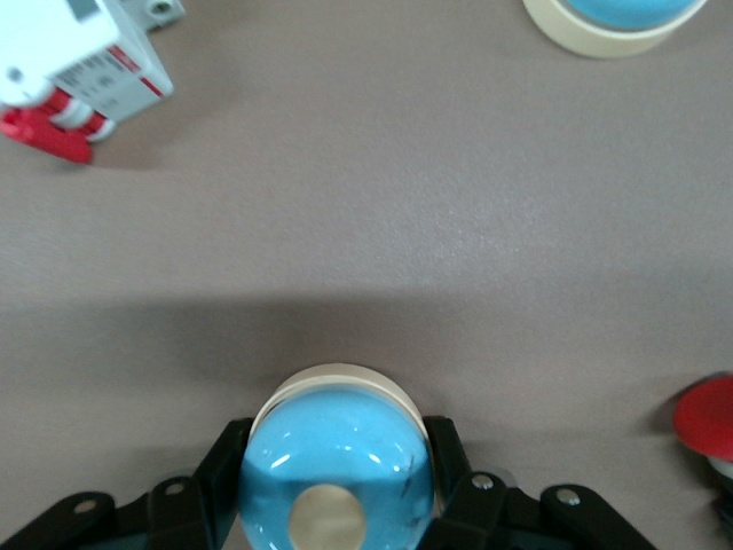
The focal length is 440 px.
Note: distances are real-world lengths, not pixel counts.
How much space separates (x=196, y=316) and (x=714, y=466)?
0.176m

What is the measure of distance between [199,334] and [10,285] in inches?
2.66

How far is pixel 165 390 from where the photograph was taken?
15.2cm

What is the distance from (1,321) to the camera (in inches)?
5.96

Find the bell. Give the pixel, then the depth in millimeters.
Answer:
(337, 453), 119 millimeters

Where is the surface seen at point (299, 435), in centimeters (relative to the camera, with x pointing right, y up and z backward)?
(-1.9, -4.3, -12.1)

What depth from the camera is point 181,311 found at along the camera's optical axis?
0.500 ft

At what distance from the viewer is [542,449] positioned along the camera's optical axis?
15.3cm

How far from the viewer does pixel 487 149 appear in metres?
0.154

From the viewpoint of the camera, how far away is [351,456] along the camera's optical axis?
0.389 ft

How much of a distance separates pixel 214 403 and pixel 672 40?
0.205m

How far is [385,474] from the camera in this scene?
0.120 metres

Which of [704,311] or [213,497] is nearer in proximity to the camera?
[213,497]

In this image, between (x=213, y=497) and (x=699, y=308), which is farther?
(x=699, y=308)

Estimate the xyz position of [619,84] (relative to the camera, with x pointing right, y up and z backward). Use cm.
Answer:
(8.8, 6.8, -15.5)

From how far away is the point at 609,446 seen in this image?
153 millimetres

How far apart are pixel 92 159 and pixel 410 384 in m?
0.135

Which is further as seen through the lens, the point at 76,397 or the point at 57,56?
the point at 76,397
